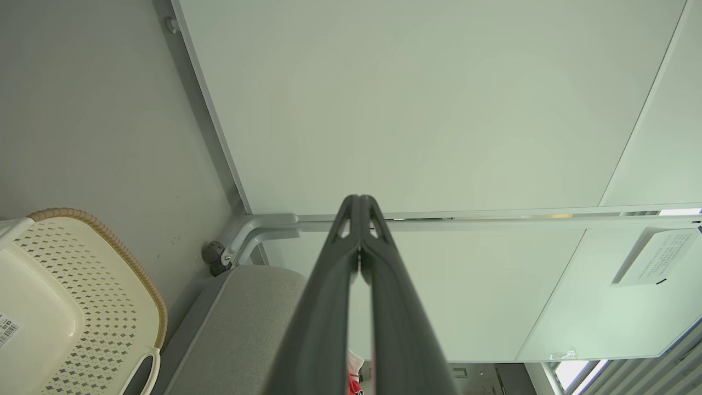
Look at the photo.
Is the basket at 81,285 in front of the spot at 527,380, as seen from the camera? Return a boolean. true
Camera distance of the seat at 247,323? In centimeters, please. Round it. approx. 59 centimeters
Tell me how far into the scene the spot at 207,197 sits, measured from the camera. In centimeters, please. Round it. approx. 81 centimeters
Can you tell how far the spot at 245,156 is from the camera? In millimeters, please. approx. 807 millimeters
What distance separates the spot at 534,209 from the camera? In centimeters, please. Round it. approx. 86 centimeters
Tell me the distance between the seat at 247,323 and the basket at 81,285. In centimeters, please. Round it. approx. 31 centimeters
